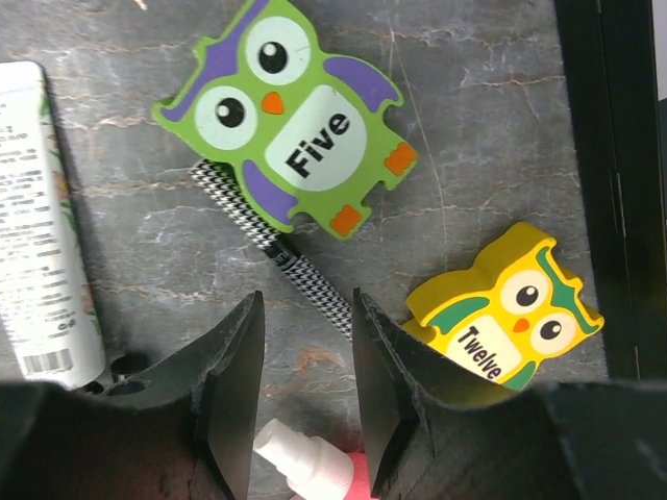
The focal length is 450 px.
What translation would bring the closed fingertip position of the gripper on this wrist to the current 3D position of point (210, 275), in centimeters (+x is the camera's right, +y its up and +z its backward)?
(-3.6, 0.8, -1.2)

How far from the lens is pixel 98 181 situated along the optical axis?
0.144 metres

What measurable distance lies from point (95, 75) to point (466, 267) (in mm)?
143

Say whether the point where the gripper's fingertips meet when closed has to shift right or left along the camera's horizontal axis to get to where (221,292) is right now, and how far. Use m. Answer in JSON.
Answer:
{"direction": "left", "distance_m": 0.033}

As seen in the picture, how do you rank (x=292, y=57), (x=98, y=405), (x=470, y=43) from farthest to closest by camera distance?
(x=470, y=43) > (x=292, y=57) > (x=98, y=405)

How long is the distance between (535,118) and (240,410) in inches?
5.30

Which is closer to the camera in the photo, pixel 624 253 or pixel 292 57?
pixel 292 57

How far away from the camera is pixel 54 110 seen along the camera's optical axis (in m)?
0.134

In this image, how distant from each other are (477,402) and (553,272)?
0.112 meters

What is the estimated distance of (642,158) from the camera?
5.28 inches

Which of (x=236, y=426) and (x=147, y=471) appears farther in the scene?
(x=236, y=426)

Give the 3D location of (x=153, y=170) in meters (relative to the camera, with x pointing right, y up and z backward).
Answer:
(-0.059, 0.026, -0.145)

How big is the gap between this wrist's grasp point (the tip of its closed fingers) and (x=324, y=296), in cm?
2.1

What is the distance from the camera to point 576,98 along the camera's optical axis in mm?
152

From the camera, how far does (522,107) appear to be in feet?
0.510

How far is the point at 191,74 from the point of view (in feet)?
0.447

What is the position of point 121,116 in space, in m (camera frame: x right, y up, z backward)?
(-0.066, 0.042, -0.137)

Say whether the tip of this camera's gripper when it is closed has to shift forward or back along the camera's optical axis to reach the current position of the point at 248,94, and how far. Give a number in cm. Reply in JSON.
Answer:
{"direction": "back", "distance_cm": 2.3}

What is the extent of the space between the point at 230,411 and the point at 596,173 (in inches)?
5.66

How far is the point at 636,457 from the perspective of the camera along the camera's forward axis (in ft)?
0.104

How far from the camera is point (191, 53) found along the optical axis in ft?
0.441

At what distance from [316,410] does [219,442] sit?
0.121m

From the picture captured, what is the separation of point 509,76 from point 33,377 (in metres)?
0.185

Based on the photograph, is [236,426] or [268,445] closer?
[236,426]

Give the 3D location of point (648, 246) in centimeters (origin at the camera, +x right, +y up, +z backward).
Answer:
(9.9, 0.1, -14.6)

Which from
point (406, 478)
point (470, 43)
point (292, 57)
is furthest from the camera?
point (470, 43)

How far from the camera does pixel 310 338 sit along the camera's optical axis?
0.577ft
